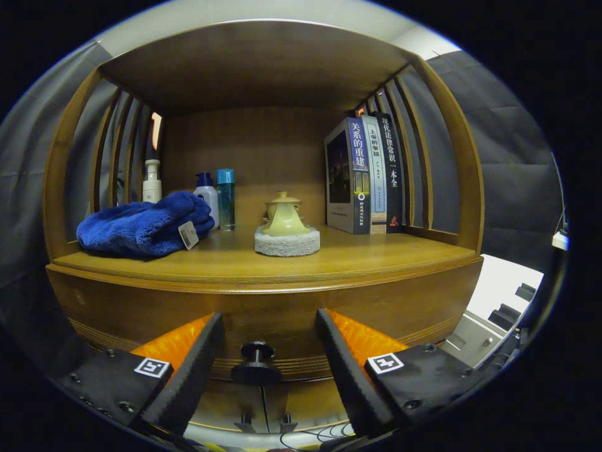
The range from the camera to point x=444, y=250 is 9.1 inches.
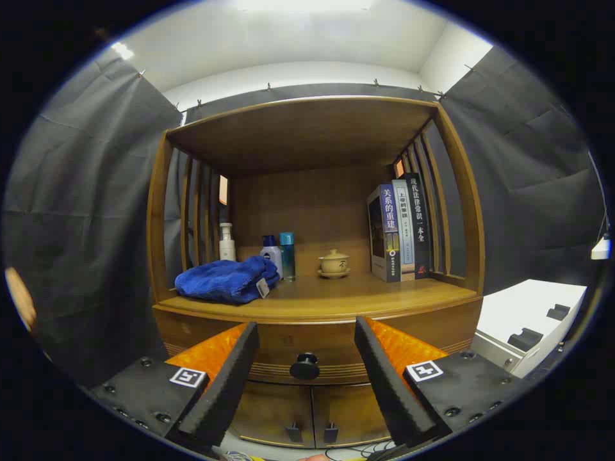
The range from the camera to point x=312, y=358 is 9.1 inches.
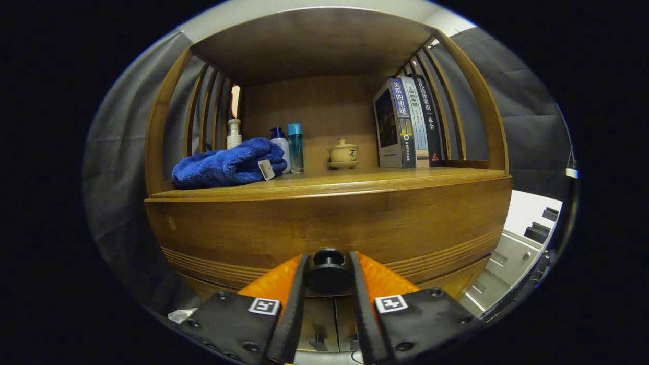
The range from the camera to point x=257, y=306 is 2.3 inches.
